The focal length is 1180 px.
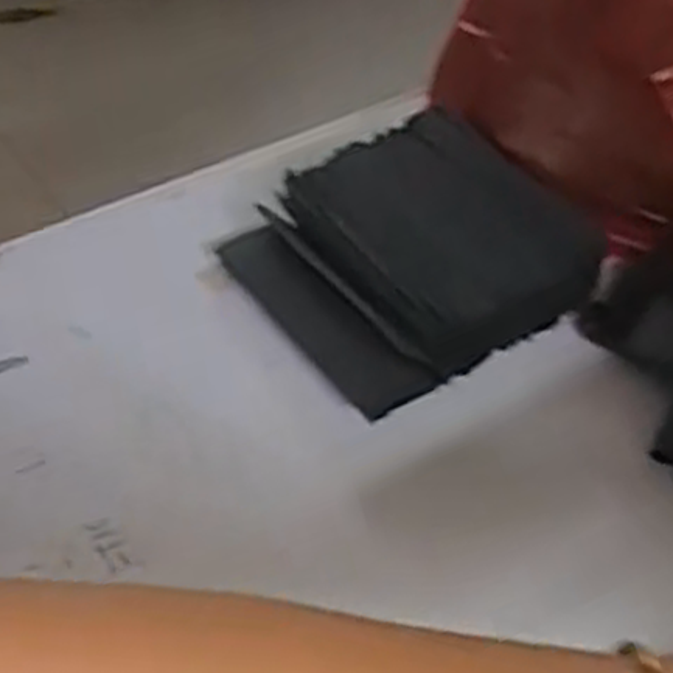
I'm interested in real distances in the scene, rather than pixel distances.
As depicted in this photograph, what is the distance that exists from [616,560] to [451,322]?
5.83 inches

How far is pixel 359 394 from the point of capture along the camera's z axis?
2.048 ft

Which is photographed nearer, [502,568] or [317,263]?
[502,568]

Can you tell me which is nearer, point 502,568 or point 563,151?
point 502,568

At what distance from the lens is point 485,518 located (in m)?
0.584

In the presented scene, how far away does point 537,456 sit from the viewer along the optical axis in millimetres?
594

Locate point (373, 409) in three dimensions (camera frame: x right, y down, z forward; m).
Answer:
(0.020, 0.039, 0.622)

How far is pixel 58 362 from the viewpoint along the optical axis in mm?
639

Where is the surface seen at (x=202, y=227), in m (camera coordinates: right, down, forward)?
(-0.079, -0.064, 0.703)

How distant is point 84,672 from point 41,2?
223.5 centimetres

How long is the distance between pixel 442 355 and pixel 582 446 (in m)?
0.089

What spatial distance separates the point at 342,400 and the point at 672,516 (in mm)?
180

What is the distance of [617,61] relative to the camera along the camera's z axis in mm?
630

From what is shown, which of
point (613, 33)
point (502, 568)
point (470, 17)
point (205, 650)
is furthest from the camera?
point (470, 17)

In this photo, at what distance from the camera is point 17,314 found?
656mm

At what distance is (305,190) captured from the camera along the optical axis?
703mm

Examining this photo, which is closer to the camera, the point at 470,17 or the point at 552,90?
the point at 552,90

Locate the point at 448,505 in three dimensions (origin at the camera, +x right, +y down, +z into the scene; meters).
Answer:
(0.056, 0.085, 0.587)

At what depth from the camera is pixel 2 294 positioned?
66.2 centimetres

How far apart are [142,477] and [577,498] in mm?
221

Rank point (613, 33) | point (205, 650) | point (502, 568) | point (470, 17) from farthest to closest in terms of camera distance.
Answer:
point (470, 17) → point (613, 33) → point (502, 568) → point (205, 650)

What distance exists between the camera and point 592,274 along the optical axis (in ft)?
2.187

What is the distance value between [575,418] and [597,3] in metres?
0.232
